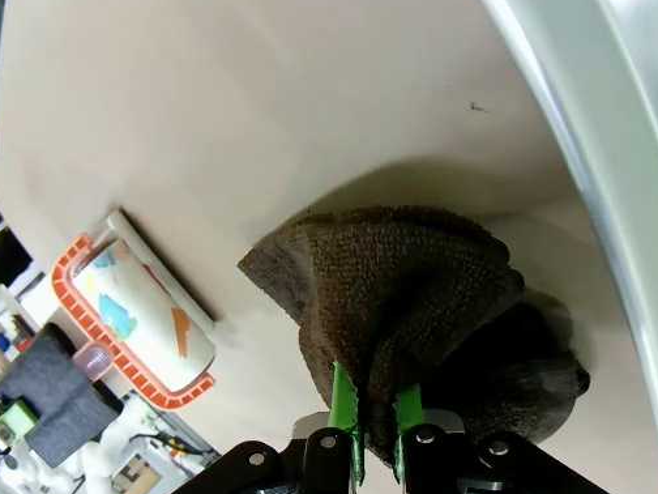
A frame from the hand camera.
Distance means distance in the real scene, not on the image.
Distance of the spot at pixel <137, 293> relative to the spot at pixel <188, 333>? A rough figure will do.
44 millimetres
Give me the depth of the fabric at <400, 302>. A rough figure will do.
About 126 millimetres.
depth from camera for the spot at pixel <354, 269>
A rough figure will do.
128 millimetres.
